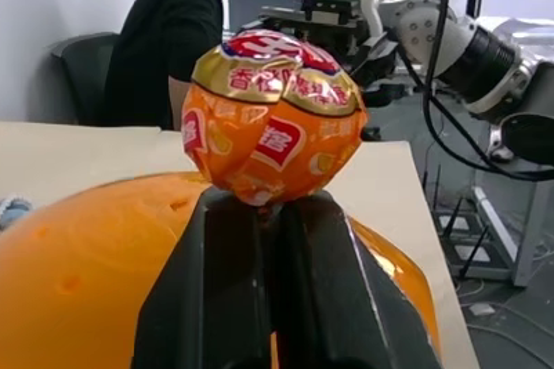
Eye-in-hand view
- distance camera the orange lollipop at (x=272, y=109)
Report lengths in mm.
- Depth: 75 millimetres.
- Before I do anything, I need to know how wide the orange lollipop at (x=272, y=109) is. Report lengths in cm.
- Probably around 2.7 centimetres.
